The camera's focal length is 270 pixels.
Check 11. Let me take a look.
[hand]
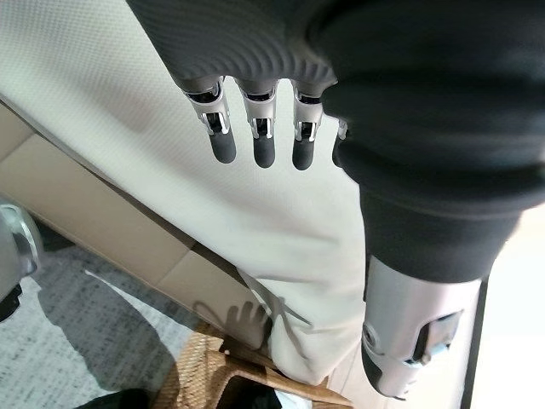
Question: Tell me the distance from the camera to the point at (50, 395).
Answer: The point at (50, 395) is at a depth of 46.5 cm.

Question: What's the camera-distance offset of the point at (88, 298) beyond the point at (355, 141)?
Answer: Subtracting the depth of the point at (355, 141) from that of the point at (88, 298) gives 44.8 cm.

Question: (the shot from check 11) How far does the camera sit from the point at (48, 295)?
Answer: The photo places the point at (48, 295) at a depth of 47.2 cm.

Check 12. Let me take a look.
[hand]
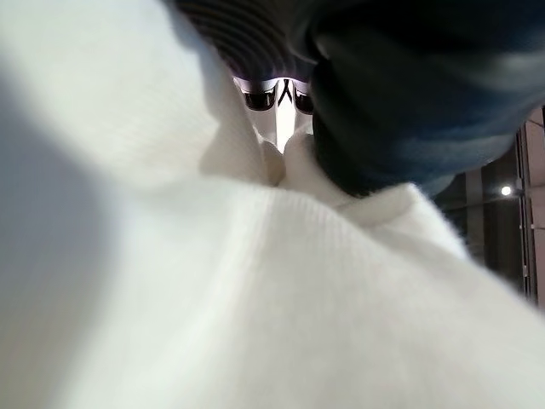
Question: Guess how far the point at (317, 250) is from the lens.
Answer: Relative to the camera, the point at (317, 250) sits at a depth of 7.1 cm.

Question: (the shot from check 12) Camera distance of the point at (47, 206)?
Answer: Looking through the camera, the point at (47, 206) is about 6.2 cm away.

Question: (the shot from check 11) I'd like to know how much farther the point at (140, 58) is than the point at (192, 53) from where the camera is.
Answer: The point at (140, 58) sits deeper in the scene than the point at (192, 53), by 14.6 cm.

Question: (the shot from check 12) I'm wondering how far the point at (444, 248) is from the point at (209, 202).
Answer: Taking depth into account, the point at (209, 202) and the point at (444, 248) are 6.3 cm apart.

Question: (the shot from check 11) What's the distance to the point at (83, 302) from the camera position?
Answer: The point at (83, 302) sits 50.3 cm from the camera.

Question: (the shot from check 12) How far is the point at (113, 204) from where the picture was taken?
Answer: The depth of the point at (113, 204) is 6.8 cm.

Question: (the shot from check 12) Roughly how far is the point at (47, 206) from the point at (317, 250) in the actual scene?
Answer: Measured point to point, the point at (47, 206) and the point at (317, 250) are 6.6 cm apart.

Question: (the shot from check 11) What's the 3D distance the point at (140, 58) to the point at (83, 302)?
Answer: The estimated distance from the point at (83, 302) to the point at (140, 58) is 47.6 cm.

